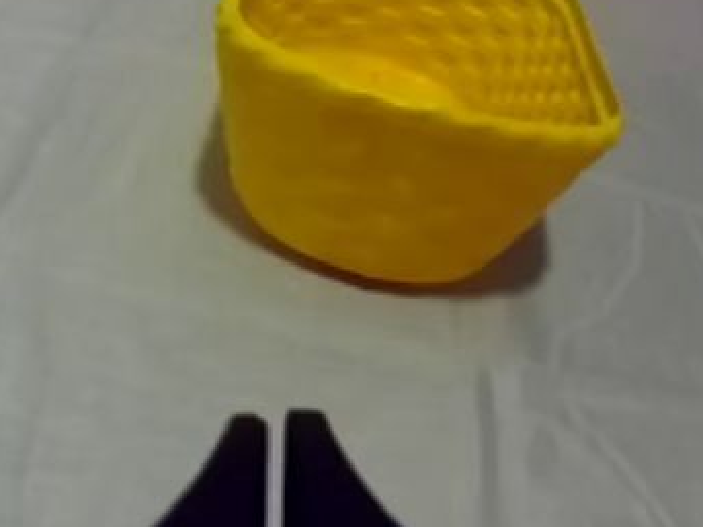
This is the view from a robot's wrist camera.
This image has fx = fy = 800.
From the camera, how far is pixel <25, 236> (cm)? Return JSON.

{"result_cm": 33.4}

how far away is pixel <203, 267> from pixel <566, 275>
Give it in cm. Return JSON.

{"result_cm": 19.2}

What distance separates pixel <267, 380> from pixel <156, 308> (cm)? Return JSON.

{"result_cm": 5.6}

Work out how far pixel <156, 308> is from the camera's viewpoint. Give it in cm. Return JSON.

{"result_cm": 32.7}

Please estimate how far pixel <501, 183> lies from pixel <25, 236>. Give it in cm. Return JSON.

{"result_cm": 20.7}

